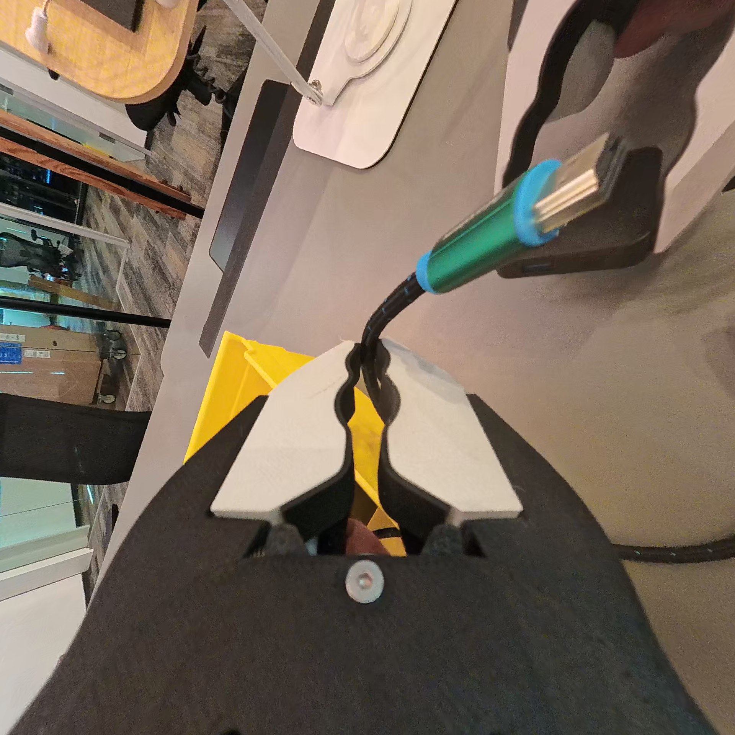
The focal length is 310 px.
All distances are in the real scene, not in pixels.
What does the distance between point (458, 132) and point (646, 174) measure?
0.152 m

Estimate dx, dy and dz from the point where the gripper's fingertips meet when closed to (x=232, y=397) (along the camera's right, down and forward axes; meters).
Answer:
(-0.120, 0.037, 0.131)

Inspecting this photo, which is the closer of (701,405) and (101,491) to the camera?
(701,405)

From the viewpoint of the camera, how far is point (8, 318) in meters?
3.880

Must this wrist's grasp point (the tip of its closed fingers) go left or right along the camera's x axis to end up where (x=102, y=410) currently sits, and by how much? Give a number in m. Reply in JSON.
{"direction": "left", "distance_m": 0.714}

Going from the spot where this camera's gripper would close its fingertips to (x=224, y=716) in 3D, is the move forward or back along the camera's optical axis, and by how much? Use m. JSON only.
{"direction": "back", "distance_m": 0.106}

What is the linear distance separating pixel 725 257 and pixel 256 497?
22.4 centimetres

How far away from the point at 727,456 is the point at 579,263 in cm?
11.5

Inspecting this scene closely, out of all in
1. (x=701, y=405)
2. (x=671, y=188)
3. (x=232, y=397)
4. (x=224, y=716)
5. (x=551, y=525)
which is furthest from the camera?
(x=232, y=397)

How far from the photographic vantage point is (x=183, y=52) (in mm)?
195

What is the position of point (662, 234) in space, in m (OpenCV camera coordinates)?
(0.112, -0.051, 0.117)

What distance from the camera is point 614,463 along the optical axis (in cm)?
16.9

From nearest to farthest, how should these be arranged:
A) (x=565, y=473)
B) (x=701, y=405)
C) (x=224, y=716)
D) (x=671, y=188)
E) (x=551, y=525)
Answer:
(x=224, y=716), (x=551, y=525), (x=671, y=188), (x=701, y=405), (x=565, y=473)

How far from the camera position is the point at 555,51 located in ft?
0.410

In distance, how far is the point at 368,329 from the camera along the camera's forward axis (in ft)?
0.375

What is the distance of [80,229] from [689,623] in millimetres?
4408

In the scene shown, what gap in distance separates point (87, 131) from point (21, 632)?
5.073 m

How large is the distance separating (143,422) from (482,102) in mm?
1053

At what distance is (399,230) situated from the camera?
267 mm

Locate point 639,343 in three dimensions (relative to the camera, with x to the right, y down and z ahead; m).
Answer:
(0.145, -0.013, 0.165)

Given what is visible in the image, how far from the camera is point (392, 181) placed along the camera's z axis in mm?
275

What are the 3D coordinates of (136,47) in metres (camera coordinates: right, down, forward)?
(-0.141, -0.195, 0.188)

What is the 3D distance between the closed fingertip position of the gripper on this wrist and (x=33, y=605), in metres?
5.629

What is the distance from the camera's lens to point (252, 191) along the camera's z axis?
0.427 metres

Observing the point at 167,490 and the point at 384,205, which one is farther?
the point at 384,205

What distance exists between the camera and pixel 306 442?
0.256 feet

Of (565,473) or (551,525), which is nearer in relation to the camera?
(551,525)
